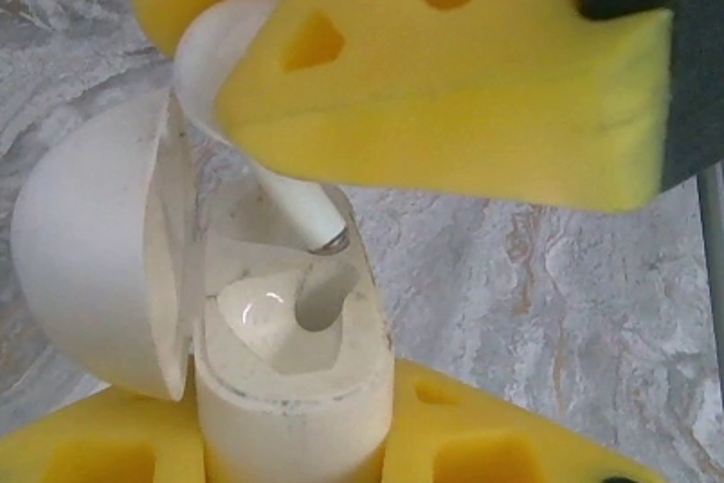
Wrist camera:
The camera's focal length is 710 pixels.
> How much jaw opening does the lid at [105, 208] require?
0.7 in, roughly.
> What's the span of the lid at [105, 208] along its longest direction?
Estimated 1.1 in.
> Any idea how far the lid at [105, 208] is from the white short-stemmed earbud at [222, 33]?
Just about 0.8 in.
